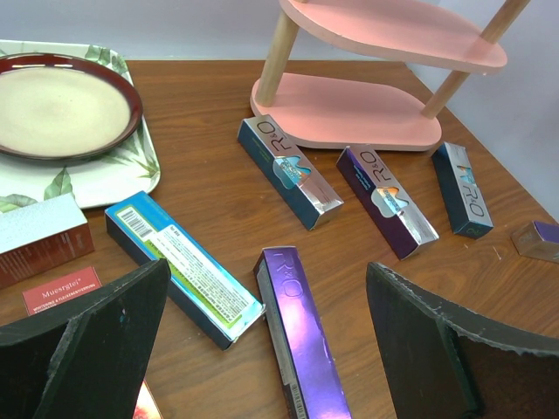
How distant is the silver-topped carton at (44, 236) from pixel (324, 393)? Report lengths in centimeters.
28.7 centimetres.
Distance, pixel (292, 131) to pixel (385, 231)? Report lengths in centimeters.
20.9 centimetres.
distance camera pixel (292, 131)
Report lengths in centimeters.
53.3 centimetres.
